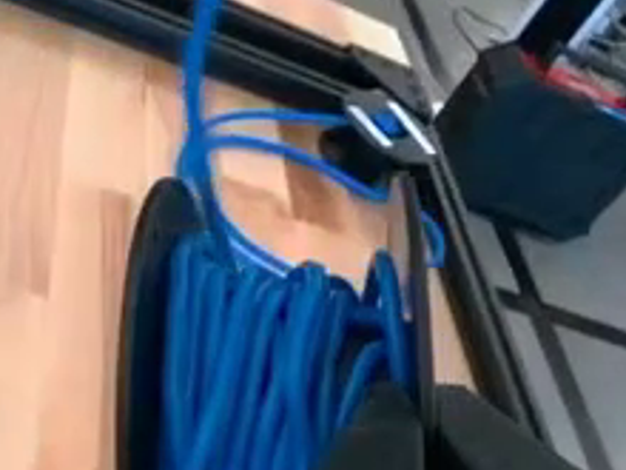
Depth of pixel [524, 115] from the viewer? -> That's 2.184 m.
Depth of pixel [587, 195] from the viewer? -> That's 2.411 m.
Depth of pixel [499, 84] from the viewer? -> That's 2.126 m.
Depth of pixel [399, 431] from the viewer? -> That's 0.087 m.
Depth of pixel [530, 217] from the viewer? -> That's 2.435 m.
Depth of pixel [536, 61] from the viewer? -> That's 2.319 m.
